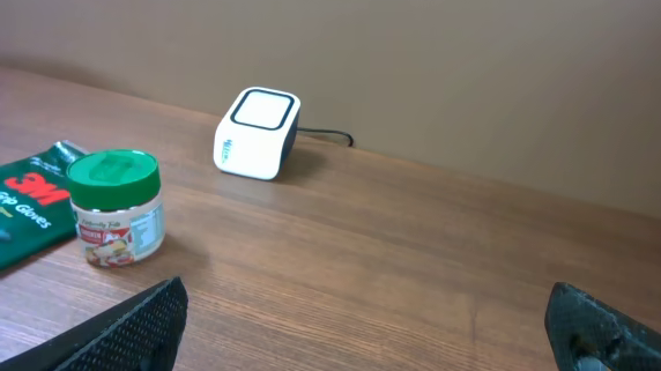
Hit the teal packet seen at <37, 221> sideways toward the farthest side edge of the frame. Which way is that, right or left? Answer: right
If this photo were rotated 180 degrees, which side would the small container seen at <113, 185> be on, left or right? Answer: right
